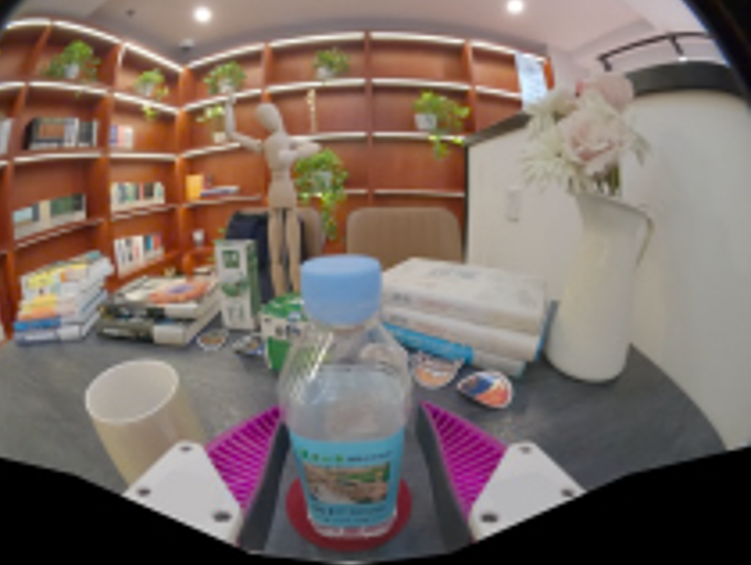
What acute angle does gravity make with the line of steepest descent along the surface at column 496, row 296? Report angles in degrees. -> 89 deg.
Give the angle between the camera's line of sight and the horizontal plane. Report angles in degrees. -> 18 deg.
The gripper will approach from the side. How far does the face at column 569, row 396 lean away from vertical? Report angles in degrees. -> 90 deg.
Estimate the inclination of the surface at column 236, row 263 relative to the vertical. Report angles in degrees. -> 6 deg.
